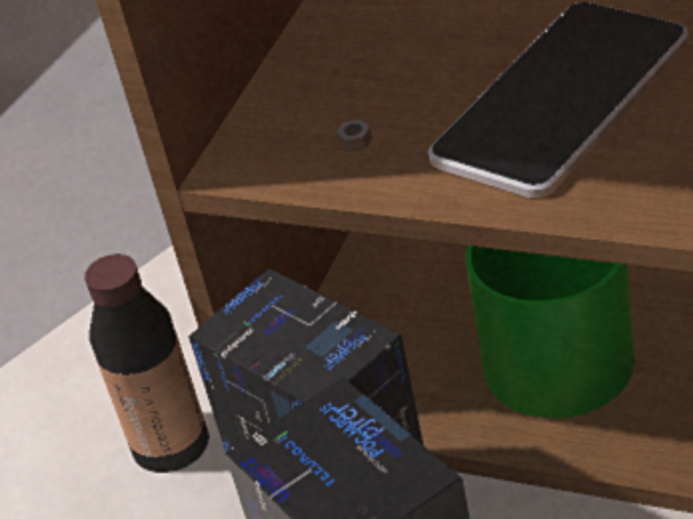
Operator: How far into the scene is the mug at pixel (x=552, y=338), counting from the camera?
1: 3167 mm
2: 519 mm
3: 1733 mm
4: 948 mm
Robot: 4: 948 mm
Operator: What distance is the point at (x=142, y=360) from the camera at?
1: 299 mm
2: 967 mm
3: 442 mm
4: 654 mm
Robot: 2: 967 mm
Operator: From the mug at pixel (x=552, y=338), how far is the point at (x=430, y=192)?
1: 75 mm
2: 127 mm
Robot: 2: 127 mm
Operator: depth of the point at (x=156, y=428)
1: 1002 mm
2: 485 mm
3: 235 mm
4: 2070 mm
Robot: 1: 1002 mm
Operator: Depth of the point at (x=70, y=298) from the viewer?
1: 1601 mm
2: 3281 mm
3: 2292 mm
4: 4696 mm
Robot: 3: 2292 mm
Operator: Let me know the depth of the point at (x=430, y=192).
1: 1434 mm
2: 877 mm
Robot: 2: 877 mm
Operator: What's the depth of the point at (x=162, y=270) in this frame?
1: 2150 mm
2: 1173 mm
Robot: 2: 1173 mm
